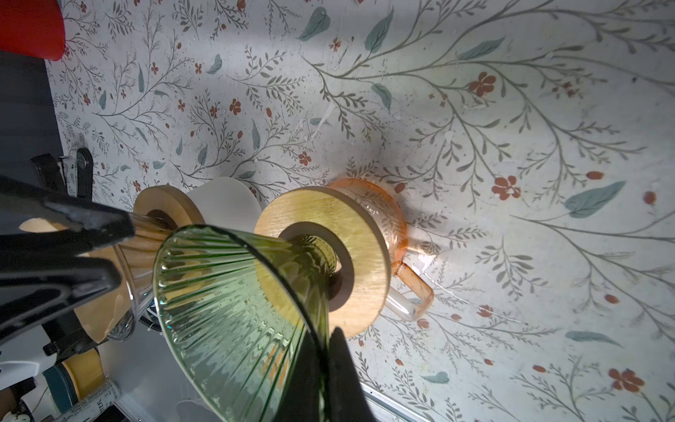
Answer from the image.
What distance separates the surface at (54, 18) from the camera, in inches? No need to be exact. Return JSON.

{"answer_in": 15}

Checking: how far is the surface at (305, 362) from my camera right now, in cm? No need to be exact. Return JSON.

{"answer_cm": 7}

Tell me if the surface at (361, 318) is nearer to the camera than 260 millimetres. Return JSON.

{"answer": true}

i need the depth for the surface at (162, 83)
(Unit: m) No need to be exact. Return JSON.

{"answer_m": 0.32}

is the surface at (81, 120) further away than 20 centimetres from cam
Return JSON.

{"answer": true}

